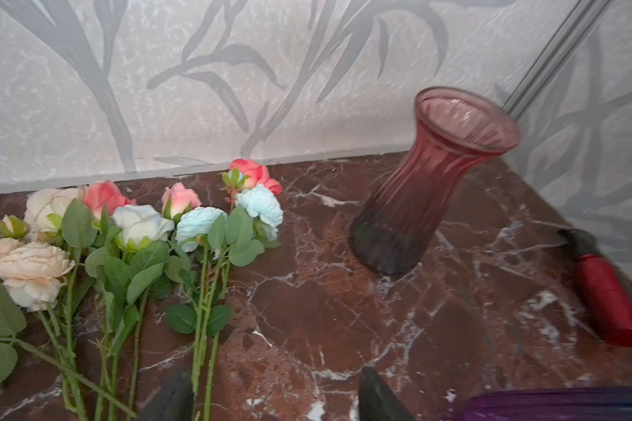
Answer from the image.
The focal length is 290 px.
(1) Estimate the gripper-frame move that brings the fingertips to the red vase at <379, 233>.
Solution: right 14.1cm; down 9.3cm; forward 26.3cm
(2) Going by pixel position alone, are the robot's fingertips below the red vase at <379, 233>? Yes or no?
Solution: yes
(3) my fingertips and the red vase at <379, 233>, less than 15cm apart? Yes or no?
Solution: no
